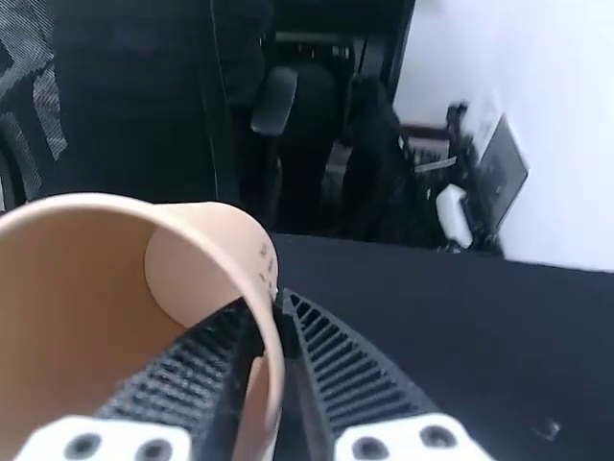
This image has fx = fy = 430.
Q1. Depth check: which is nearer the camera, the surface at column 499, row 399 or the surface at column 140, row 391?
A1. The surface at column 140, row 391

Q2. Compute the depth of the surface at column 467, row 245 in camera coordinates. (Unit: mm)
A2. Around 876 millimeters

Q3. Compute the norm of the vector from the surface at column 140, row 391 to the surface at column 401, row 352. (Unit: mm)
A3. Around 329 millimeters

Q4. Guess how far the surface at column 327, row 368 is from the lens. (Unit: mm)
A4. Around 97 millimeters

